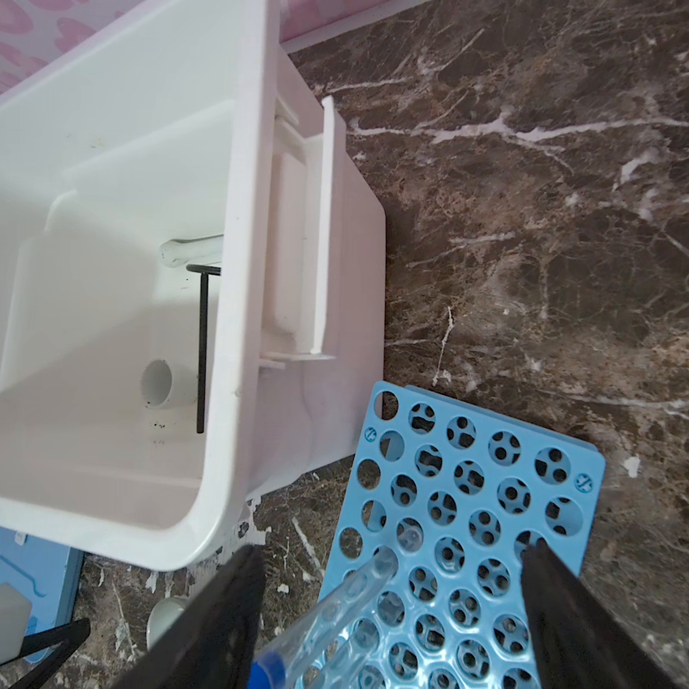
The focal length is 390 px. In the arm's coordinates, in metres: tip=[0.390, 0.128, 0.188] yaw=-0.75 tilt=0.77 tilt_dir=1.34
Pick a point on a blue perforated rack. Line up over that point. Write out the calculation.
Blue perforated rack: at (463, 472)
Going straight down, the gripper lands at: (484, 489)
Gap right in the picture ≈ -0.011 m
Gap up in the picture ≈ 0.007 m
Picture right, in the arm's axes = (cos(yaw), sin(yaw)) = (cos(-0.75), sin(-0.75)) = (0.732, -0.682)
Picture up, in the arm's axes = (-sin(yaw), cos(yaw)) = (0.682, 0.732)
Move = gap right × picture right + gap up × picture up = -0.011 × (0.732, -0.682) + 0.007 × (0.682, 0.732) = (-0.003, 0.013) m
Target = tip + move = (0.390, 0.128) + (-0.003, 0.013) = (0.387, 0.141) m
Distance to move = √((-0.003)² + 0.013²) = 0.013 m
Lined up before the move (within 0.02 m)? 0.013 < 0.02, so yes
